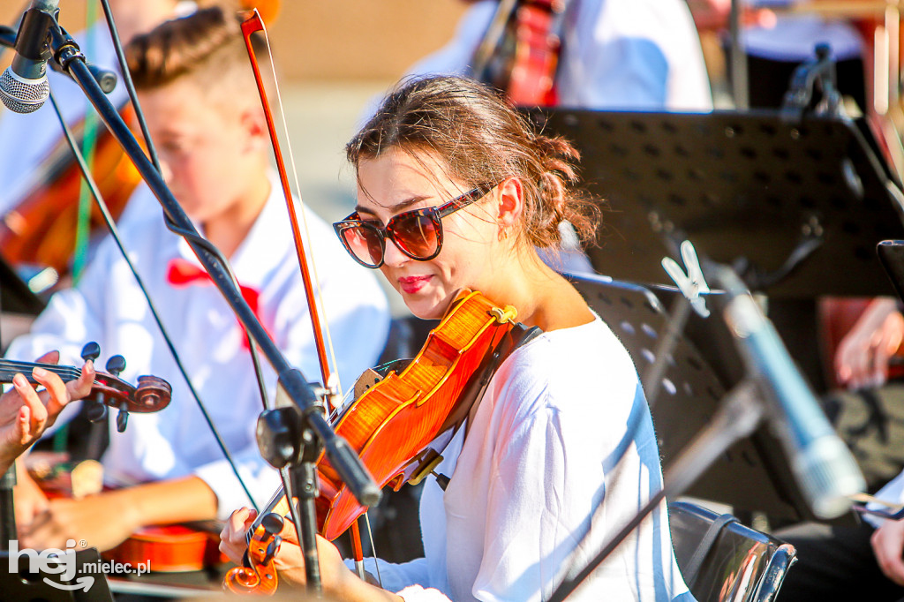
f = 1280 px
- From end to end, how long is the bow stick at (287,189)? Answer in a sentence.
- The object referred to as the bow stick at (287,189) is roughly 0.6 metres long.
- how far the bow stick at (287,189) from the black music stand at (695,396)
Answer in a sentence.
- The bow stick at (287,189) and the black music stand at (695,396) are 0.5 metres apart.
